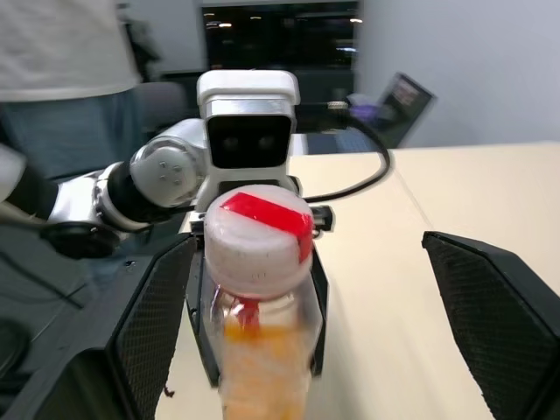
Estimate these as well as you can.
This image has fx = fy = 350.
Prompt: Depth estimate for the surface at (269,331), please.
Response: 10.8 cm

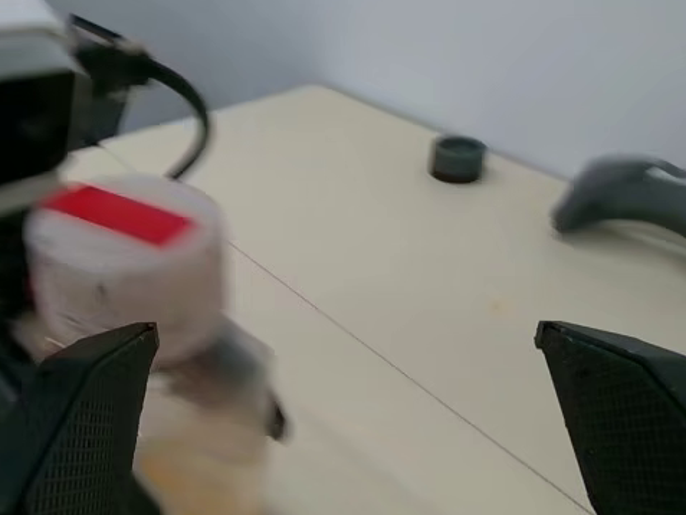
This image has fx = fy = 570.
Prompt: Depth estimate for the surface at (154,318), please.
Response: 11.0 cm

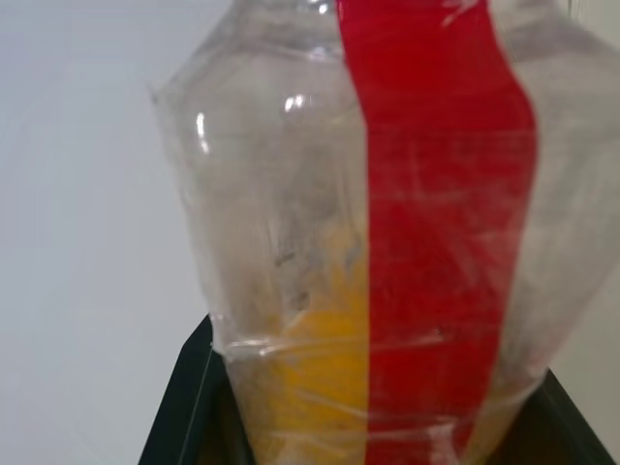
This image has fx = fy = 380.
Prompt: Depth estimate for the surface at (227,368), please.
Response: 6.5 cm

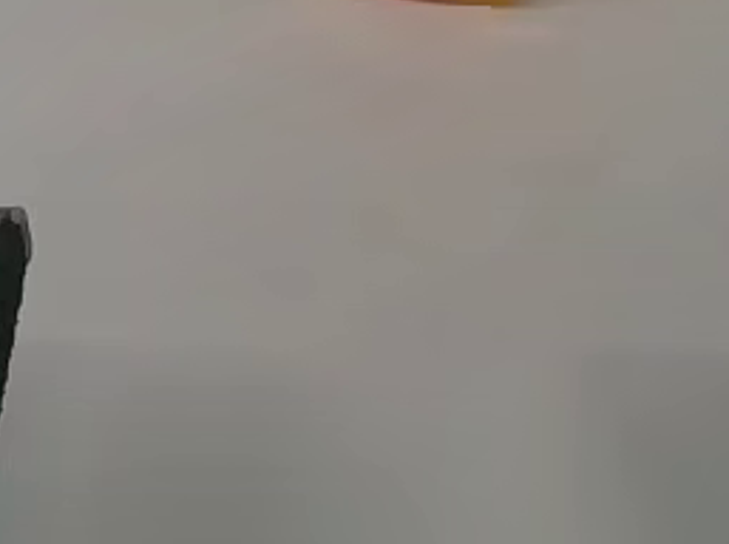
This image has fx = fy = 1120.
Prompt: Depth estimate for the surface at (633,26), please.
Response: 18.6 cm

